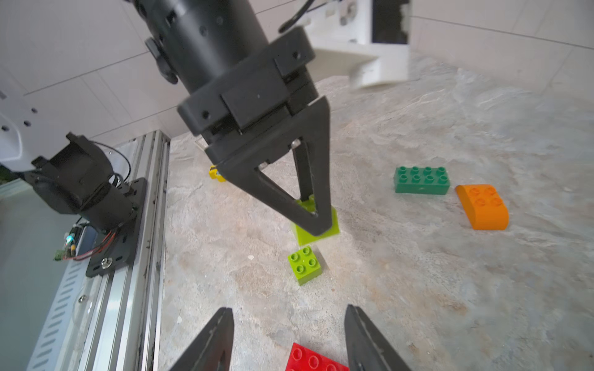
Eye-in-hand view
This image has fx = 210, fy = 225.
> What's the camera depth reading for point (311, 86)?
113 mm.
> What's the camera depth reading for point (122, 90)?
537 mm.
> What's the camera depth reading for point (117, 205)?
354 mm.
